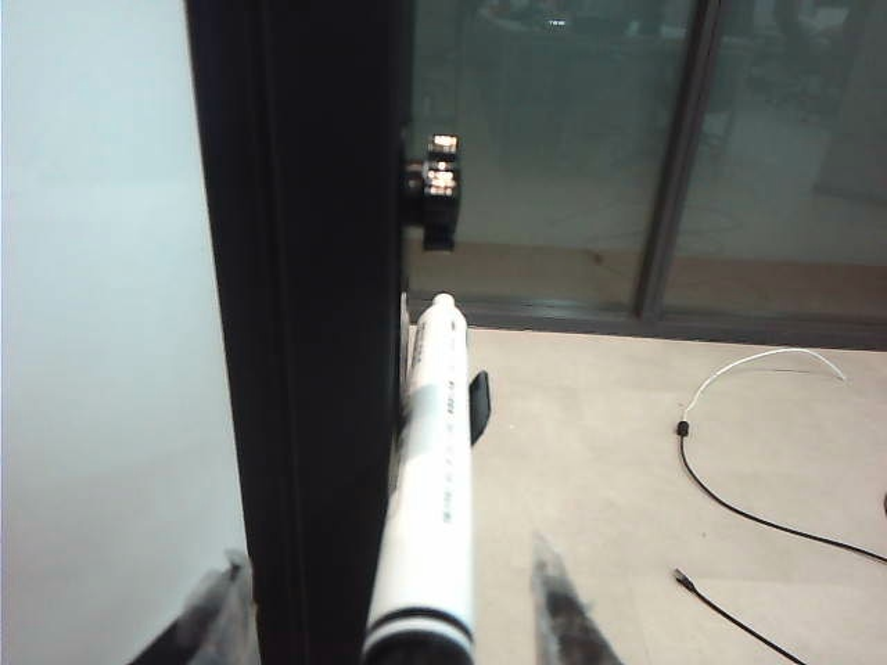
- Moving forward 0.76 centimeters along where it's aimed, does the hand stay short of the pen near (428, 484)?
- Yes
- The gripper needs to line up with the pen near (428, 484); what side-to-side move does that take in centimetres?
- Right 0.5 centimeters
